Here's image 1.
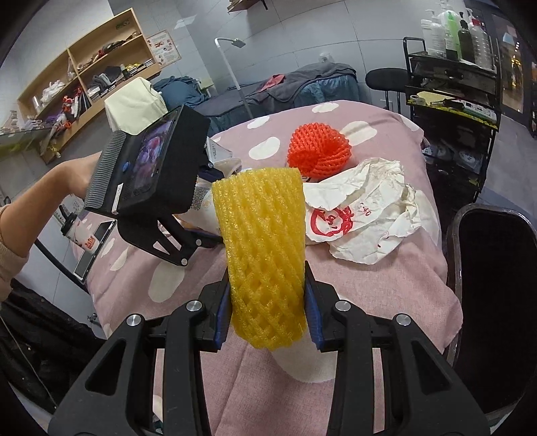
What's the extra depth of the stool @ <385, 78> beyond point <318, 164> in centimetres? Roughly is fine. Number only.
47
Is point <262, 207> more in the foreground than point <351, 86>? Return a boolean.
True
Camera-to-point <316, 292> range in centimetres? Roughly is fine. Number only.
9
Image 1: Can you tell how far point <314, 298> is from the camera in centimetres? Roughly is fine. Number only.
8
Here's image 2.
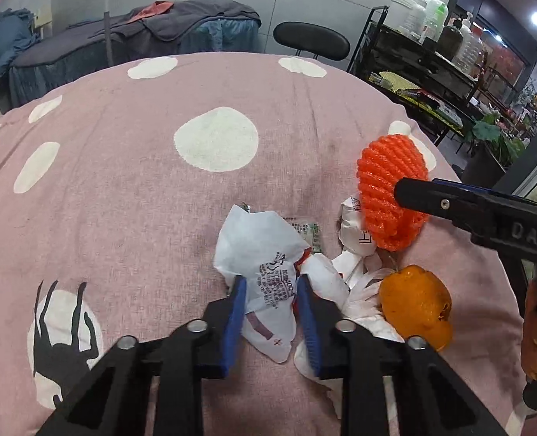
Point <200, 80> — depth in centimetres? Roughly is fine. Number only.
23
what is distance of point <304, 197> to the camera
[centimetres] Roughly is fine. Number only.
18
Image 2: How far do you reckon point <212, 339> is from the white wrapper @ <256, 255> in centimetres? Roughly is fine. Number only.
5
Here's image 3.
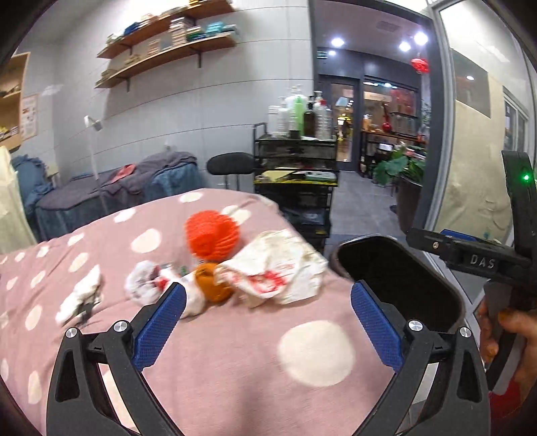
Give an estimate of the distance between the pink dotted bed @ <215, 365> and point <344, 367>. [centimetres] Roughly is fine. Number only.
12
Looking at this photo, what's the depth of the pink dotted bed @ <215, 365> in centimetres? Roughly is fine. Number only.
15
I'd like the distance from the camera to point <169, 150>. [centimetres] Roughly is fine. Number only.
135
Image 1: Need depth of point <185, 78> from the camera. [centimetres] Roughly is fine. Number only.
214
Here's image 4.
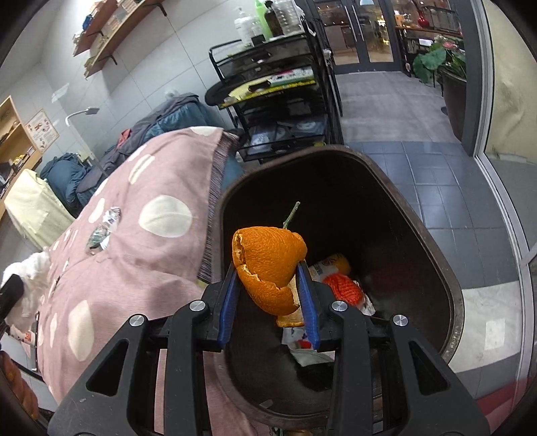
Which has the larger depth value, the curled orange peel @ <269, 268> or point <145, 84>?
point <145, 84>
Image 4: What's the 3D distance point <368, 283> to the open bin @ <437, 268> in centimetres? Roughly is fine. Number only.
25
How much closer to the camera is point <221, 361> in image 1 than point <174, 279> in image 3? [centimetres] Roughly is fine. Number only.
13
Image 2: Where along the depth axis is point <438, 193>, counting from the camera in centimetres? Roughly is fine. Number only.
10
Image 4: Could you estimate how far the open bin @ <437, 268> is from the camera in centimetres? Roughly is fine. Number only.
13
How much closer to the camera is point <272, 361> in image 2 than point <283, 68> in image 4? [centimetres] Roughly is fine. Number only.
46
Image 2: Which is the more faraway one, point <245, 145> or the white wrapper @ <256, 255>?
point <245, 145>
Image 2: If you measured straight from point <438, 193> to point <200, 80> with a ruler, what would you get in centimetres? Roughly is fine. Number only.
25
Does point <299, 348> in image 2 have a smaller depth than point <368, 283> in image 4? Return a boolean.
True
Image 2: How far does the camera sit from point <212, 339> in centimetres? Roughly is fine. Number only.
7
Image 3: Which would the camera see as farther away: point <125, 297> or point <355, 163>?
point <355, 163>
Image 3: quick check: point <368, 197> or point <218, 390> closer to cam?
point <218, 390>
